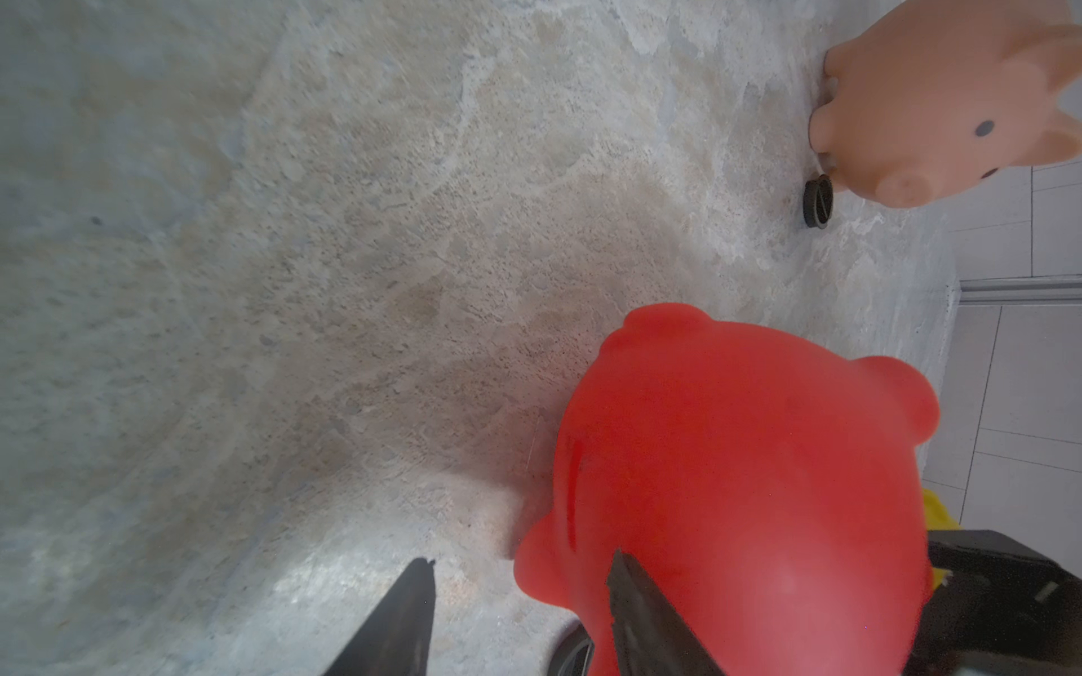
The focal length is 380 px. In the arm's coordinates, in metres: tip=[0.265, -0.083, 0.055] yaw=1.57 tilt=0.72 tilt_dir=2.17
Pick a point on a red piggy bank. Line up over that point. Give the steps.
Red piggy bank: at (734, 442)
Where the gripper would land: (451, 503)
Offset right in the image ≈ 0.045 m
Offset up in the image ≈ 0.029 m
Image right, in the arm's axes = (cos(yaw), sin(yaw)) = (cos(1.57), sin(1.57)) = (0.001, 1.000)
Image up, in the arm's axes = (-sin(yaw), cos(yaw)) = (-1.000, 0.001)
Move = offset right × image right + offset up × image up = 0.045 × (0.001, 1.000) + 0.029 × (-1.000, 0.001) = (-0.029, 0.045) m
New position = tip + move = (0.265, -0.083) + (-0.029, 0.045) = (0.236, -0.038) m
Length of the move = √((-0.029)² + 0.045²) = 0.054 m
Lined up before the move (within 0.02 m)? 0.054 ≥ 0.02, so no
